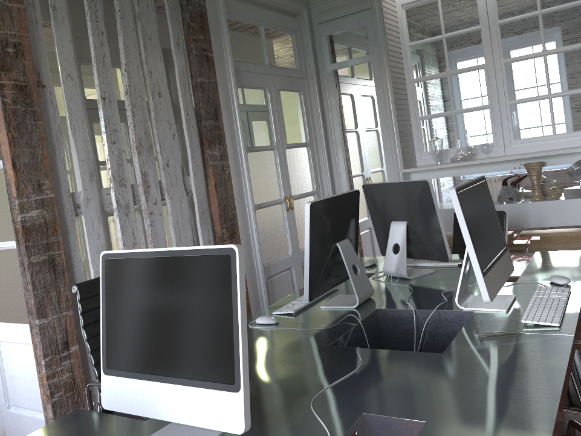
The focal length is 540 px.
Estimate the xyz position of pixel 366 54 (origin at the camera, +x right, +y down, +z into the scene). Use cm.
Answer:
(64, -137, 441)

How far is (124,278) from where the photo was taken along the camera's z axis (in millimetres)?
1427

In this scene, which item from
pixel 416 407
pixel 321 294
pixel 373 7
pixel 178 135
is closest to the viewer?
pixel 416 407

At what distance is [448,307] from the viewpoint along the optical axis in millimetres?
2133

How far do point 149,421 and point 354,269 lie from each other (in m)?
1.31

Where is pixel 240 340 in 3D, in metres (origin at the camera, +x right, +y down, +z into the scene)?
(-0.11, 0.27, 1.22)

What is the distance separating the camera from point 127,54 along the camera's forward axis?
2882mm

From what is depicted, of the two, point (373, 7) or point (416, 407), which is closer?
point (416, 407)

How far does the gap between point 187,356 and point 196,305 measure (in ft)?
0.41

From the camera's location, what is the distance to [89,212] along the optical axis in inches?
104

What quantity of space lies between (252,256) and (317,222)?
4.94 ft

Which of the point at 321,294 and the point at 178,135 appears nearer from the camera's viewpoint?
the point at 321,294

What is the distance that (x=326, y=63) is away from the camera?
457cm

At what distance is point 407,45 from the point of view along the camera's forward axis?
4.53 m

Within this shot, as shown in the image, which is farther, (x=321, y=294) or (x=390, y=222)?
(x=390, y=222)

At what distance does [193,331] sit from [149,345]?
0.51 ft

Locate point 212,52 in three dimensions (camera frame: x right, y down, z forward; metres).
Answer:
(-0.51, -1.07, 3.42)

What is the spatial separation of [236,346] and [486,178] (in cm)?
352

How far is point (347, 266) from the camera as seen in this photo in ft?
7.62

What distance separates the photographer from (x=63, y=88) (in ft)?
8.34

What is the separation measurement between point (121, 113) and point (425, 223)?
3.18 metres

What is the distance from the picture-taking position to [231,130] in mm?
3540

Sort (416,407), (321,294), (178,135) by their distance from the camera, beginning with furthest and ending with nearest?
(178,135), (321,294), (416,407)
